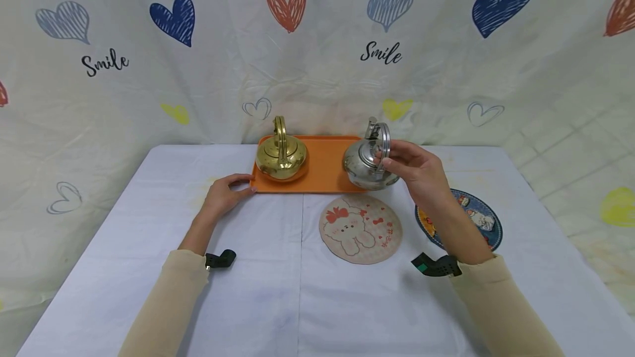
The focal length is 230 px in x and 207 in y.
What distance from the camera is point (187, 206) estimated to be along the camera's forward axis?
57.2 centimetres

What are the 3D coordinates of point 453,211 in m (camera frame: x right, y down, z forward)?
(0.210, 0.053, 0.342)

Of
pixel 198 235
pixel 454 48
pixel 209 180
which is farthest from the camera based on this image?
pixel 209 180

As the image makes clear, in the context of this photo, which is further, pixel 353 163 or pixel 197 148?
pixel 197 148

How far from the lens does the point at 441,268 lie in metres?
0.349

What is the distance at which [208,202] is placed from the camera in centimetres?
47.2

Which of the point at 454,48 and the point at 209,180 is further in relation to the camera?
the point at 209,180

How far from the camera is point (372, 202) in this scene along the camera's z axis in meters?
0.549

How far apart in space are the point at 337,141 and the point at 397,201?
24.7cm

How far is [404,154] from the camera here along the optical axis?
1.317 ft

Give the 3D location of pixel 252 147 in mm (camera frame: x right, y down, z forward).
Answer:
(-171, -101, 691)

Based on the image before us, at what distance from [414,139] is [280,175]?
40.2cm

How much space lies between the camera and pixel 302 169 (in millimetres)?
572

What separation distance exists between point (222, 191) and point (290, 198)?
0.520 ft

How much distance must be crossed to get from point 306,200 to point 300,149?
136 millimetres

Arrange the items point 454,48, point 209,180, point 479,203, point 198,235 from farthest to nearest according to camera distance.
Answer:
1. point 209,180
2. point 479,203
3. point 454,48
4. point 198,235

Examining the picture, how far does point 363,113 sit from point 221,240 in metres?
0.494

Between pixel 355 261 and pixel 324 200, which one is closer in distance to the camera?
pixel 355 261

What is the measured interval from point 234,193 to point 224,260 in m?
0.150

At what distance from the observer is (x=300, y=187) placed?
0.580 metres

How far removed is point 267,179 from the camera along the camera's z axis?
1.915 feet

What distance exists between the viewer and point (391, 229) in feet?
1.655

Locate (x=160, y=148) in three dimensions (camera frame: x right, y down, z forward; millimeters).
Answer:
(-428, -95, 668)
